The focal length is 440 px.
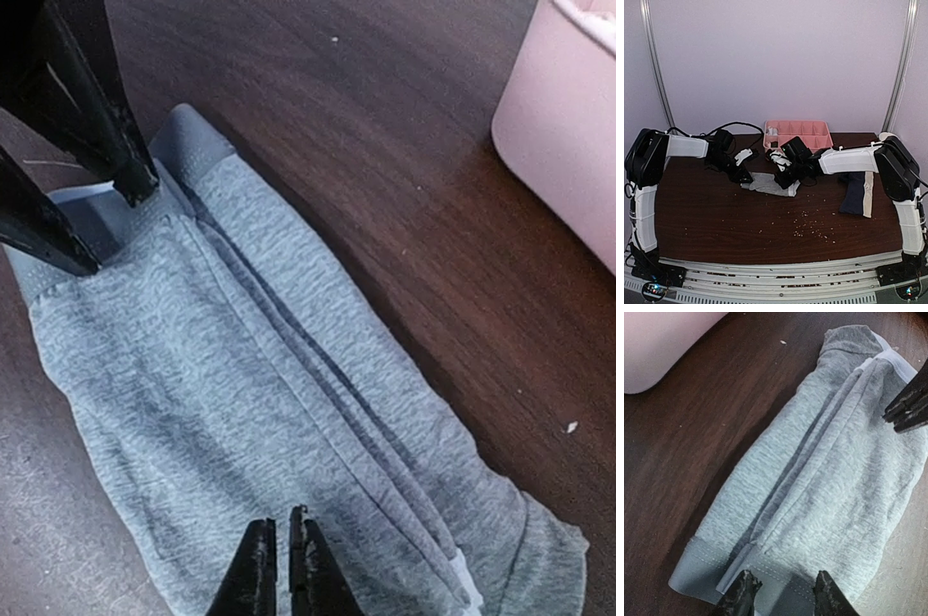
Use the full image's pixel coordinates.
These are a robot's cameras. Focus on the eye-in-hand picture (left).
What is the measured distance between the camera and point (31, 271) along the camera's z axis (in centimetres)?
12.9

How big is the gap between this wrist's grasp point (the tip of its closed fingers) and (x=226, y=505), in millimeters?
26

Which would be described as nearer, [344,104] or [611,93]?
[611,93]

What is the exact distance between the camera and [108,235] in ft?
0.449

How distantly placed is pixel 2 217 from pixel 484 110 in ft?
0.633

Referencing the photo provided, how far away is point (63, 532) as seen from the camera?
0.121 m

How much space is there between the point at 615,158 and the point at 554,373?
78 mm

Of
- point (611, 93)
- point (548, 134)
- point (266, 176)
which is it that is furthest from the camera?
point (266, 176)

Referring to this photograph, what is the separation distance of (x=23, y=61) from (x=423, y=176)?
0.148 metres

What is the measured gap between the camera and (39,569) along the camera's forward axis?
117 millimetres

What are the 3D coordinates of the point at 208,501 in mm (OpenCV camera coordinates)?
(-27, 55, 112)

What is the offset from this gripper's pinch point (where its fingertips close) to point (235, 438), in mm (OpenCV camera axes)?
(-15, -17, 25)

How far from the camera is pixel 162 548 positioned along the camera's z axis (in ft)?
0.357

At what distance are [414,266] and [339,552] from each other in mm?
98

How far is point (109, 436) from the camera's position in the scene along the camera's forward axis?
0.116 meters

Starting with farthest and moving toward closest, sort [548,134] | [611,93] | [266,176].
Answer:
1. [266,176]
2. [548,134]
3. [611,93]

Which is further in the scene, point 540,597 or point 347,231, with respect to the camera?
point 347,231

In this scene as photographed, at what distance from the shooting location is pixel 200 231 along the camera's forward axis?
0.135 meters

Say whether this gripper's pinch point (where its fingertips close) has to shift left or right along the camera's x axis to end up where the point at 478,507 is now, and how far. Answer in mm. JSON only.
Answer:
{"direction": "right", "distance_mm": 58}

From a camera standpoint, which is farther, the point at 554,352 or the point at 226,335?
the point at 554,352

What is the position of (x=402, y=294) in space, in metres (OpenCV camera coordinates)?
(0.033, -0.005, 0.150)

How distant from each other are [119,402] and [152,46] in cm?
17.8

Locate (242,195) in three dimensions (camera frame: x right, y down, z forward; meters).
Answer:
(-0.022, -0.038, 0.143)

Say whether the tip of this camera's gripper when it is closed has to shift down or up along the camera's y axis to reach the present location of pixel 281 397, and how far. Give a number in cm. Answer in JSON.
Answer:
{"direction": "up", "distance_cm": 2.9}

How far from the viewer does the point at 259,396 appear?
119 millimetres

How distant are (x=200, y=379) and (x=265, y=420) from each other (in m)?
0.022

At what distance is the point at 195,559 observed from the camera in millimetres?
109
